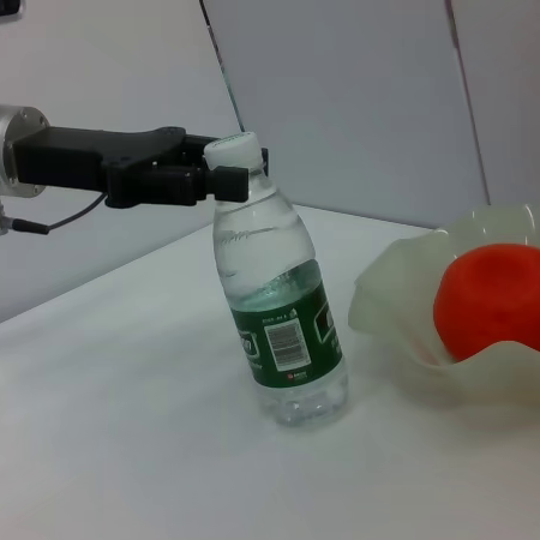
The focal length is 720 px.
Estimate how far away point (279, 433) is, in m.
0.46
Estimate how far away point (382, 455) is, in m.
0.41
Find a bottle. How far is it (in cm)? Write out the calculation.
Location: (268, 269)
Edge pixels: (227, 138), (317, 420)
Span in the image = √((317 − 227)² + (420 − 138)²) = 296 px
Physical span ≈ 18.5 cm
Distance = focal length × physical span ÷ span in the image = 720 × 18.5 ÷ 296 = 45.0 cm
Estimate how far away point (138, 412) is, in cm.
54.6
